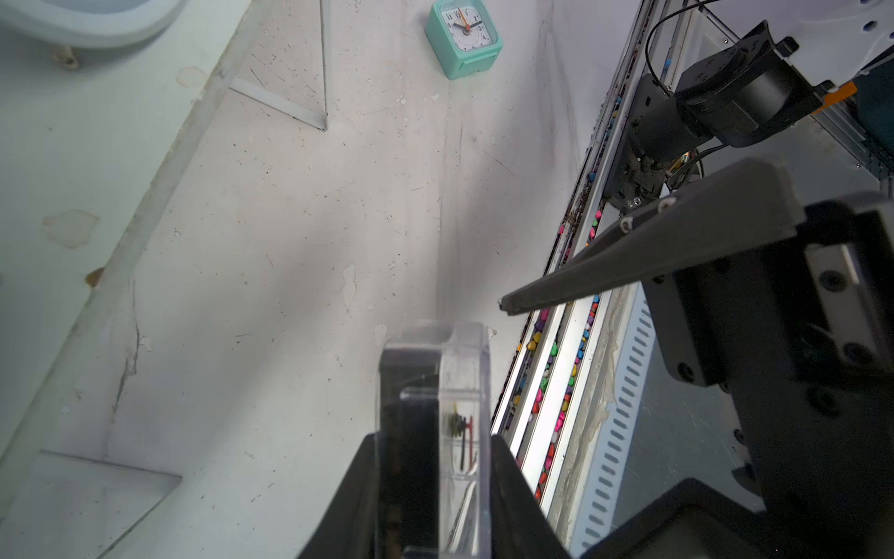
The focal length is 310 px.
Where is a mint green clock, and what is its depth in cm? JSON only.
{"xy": [467, 43], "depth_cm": 32.4}
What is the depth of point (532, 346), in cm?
32.6
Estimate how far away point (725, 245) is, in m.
0.086
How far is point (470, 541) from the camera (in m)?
0.075
